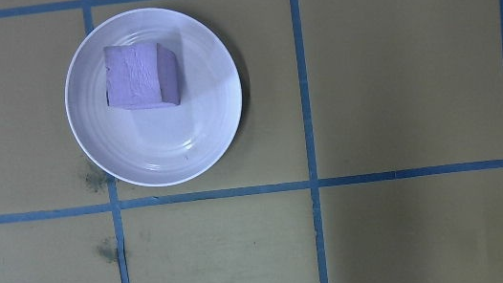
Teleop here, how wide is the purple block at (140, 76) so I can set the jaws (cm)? 8 centimeters
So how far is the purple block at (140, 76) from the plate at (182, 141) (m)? Roughly 0.09 meters in a straight line.
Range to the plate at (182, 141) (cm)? Roughly 52 centimeters.
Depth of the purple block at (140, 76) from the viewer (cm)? 45 centimeters or so.
